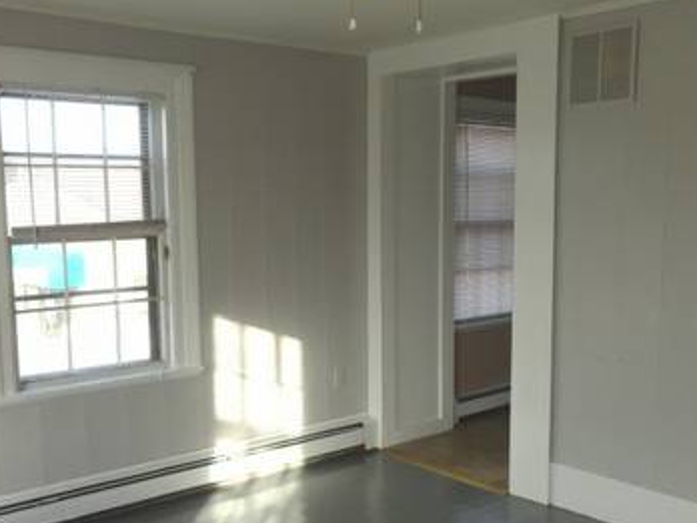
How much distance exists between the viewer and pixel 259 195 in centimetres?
443

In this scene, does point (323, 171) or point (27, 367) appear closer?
point (27, 367)

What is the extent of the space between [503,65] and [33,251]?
2554 mm

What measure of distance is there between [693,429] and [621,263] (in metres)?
0.79

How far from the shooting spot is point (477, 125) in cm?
577

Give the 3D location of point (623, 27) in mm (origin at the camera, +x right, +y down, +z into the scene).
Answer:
(1208, -1024, 3651)

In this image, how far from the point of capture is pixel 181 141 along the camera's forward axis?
409 cm

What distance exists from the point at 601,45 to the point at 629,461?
1897 millimetres

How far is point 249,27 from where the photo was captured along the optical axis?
4.11m

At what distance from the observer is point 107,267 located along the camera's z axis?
3945 millimetres

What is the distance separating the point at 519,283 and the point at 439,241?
1.15 metres

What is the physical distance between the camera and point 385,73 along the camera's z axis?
4.79 meters

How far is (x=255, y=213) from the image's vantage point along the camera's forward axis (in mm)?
4414

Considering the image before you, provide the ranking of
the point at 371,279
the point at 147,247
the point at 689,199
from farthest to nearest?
the point at 371,279 > the point at 147,247 > the point at 689,199

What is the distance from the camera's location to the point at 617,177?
12.2 ft

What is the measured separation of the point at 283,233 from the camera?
4.55 metres

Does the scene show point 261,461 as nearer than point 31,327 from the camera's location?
No

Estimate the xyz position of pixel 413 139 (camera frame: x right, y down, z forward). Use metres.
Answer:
(0.40, -0.74, 5.02)

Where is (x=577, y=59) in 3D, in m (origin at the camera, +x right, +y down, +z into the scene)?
(1.06, -0.93, 3.84)

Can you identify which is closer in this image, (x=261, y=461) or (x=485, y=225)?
(x=261, y=461)

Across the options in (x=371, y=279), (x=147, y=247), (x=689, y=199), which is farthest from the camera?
(x=371, y=279)

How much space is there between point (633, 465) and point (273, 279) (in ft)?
6.82

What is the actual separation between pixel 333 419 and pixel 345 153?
5.17 ft
